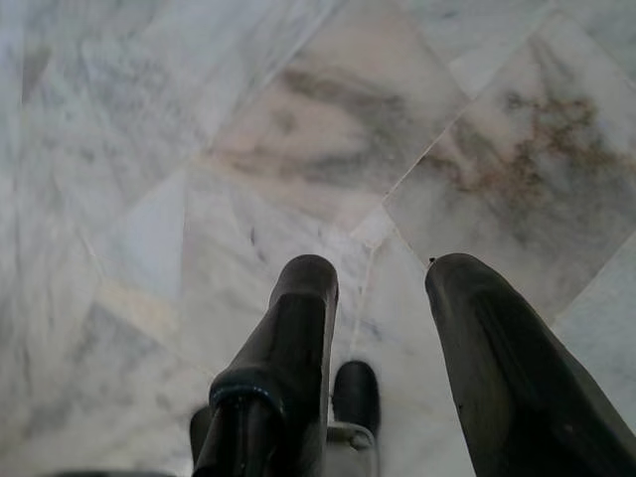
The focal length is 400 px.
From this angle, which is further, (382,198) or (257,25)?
(257,25)

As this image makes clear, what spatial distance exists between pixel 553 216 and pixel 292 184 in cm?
42.8

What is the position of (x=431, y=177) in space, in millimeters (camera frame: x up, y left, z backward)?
(91, -194, -666)

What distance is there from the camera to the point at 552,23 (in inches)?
26.49

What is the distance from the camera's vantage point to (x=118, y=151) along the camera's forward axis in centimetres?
81.2

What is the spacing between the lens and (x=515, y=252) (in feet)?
2.053

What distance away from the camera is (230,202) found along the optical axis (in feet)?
2.394

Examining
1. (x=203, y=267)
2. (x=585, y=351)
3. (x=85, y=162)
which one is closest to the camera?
(x=585, y=351)

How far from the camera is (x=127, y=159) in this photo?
80.3 cm

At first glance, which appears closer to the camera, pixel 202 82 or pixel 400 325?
pixel 400 325

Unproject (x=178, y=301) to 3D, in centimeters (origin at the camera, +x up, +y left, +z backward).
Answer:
(-12.5, 24.6, -71.7)

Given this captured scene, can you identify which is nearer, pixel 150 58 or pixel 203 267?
pixel 203 267

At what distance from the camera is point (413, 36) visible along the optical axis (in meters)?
0.713

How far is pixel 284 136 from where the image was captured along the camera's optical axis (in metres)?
0.730

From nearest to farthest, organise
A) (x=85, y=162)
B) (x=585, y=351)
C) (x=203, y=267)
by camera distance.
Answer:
(x=585, y=351) < (x=203, y=267) < (x=85, y=162)

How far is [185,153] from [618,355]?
795 mm

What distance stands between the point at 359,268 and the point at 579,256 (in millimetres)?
340

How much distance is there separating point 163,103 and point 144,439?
0.631 m

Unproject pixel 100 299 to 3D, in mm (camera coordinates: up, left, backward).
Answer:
(-128, 407, -755)

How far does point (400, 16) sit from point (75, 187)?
0.724m

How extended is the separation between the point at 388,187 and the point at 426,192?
0.211 feet

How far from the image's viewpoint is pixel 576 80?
651 mm

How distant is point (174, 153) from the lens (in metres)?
0.778
